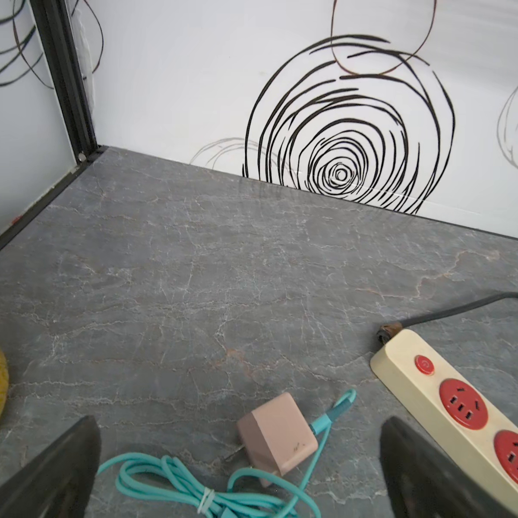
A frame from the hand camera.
Question: Quick check: width of the pink charger block in millimetres?
Answer: About 46 mm

